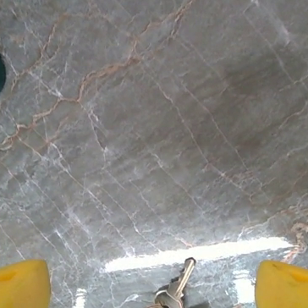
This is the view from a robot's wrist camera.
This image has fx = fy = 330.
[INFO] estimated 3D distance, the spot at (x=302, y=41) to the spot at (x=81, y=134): 90 mm
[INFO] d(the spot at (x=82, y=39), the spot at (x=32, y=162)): 59 mm
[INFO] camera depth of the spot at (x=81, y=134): 139 mm
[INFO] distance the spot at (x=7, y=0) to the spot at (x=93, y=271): 124 mm
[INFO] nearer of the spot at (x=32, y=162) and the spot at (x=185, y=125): the spot at (x=185, y=125)
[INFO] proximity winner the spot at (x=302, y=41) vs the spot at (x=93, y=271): the spot at (x=302, y=41)
